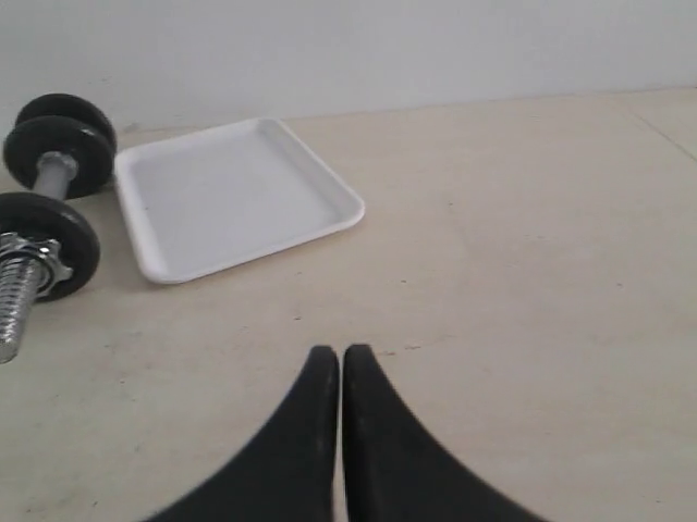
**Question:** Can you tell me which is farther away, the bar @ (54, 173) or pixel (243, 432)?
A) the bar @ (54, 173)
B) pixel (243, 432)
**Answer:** A)

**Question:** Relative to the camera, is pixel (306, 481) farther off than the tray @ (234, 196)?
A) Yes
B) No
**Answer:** B)

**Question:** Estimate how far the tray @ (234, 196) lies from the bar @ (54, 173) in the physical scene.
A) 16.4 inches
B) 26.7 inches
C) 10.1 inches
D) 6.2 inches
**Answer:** D)

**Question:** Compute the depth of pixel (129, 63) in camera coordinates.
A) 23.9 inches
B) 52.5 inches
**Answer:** A)

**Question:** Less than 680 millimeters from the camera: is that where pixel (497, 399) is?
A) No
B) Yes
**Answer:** B)

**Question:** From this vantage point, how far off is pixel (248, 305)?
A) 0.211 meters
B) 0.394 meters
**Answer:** B)

